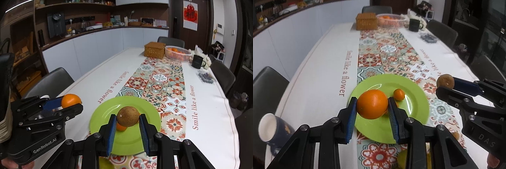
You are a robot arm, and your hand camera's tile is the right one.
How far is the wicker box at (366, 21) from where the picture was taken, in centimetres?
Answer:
Estimated at 71.1 centimetres.
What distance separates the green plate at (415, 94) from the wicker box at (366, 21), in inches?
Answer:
Roughly 24.5 inches.
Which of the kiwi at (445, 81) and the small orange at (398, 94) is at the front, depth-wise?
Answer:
Should be the kiwi.
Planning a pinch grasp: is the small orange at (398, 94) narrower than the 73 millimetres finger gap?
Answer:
yes
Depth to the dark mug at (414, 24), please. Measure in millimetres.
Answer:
The camera is 717 millimetres from the dark mug at (414, 24).
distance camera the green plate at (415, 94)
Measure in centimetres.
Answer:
About 29.6 centimetres from the camera.
